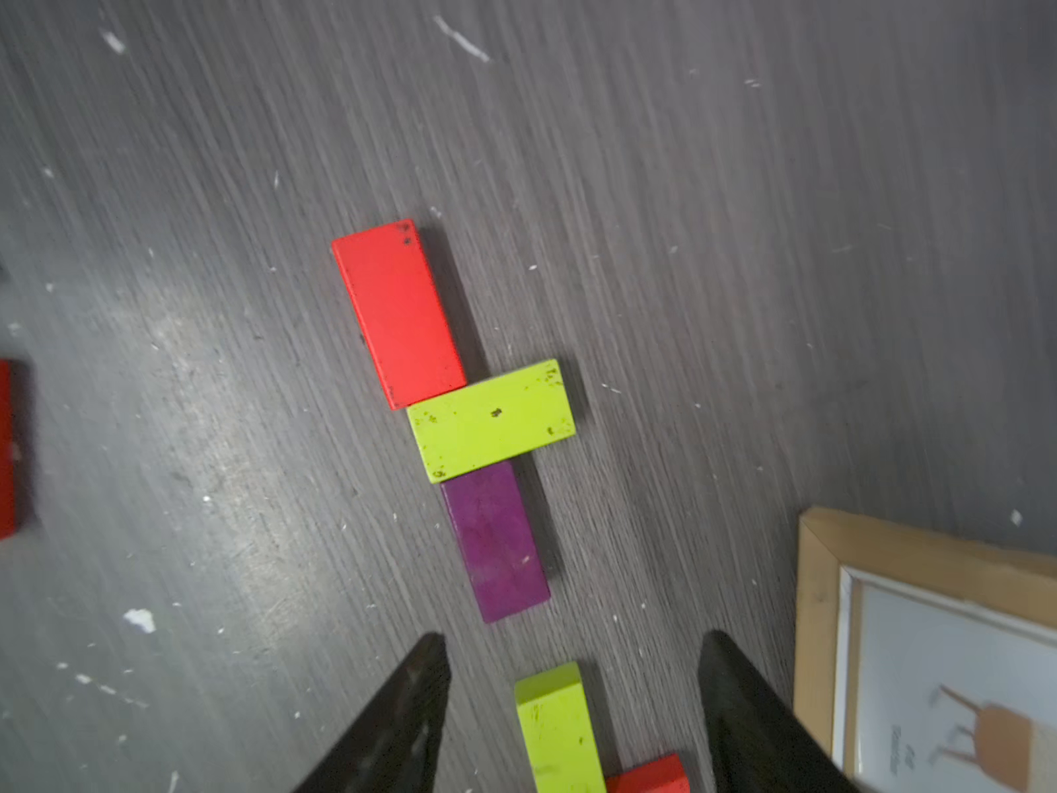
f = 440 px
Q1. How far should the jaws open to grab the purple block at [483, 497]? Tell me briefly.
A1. The purple block at [483, 497]: about 0.028m.

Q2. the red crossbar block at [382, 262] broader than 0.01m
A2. Yes.

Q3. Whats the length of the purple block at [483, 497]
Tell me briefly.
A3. Estimated 0.057m.

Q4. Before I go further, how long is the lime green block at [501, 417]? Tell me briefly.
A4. 0.059m or so.

